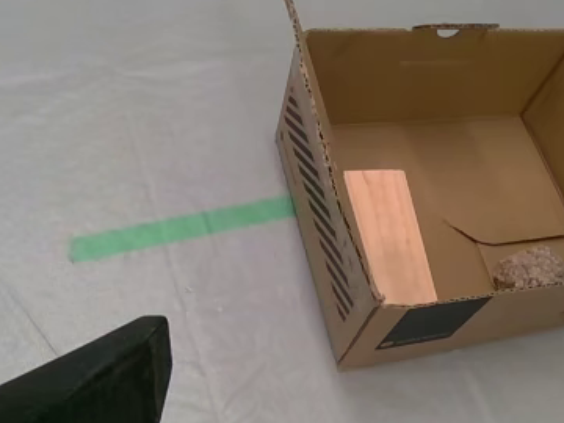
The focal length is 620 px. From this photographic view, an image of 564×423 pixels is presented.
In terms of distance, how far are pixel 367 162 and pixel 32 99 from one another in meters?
0.23

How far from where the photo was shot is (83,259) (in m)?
0.38

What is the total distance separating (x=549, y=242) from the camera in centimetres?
43.0

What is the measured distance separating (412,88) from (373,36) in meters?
0.07

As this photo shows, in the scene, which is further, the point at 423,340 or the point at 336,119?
the point at 336,119

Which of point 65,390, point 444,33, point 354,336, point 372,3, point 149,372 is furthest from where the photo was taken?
point 372,3

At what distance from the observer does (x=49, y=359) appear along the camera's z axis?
0.34 meters

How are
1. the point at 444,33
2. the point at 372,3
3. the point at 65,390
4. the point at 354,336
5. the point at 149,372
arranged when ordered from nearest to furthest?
1. the point at 65,390
2. the point at 149,372
3. the point at 354,336
4. the point at 444,33
5. the point at 372,3

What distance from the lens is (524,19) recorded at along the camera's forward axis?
0.56m

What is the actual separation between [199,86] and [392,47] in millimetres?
147

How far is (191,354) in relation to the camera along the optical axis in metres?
0.35

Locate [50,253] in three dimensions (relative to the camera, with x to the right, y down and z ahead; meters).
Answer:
(-0.136, 0.025, 0.377)

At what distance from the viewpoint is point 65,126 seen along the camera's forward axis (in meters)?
0.43

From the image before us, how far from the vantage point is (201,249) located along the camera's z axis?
1.269 ft

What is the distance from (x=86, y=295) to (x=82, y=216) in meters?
0.05

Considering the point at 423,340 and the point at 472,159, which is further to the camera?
the point at 472,159

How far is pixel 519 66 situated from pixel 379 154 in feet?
0.39

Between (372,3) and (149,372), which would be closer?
(149,372)

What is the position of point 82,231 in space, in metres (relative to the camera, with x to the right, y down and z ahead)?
(-0.121, 0.012, 0.387)

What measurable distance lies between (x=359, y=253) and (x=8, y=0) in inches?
14.04

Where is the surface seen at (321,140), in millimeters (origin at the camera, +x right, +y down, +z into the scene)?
(20, -35, 307)

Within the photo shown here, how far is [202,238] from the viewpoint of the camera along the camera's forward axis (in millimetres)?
391

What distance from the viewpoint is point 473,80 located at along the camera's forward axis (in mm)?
443
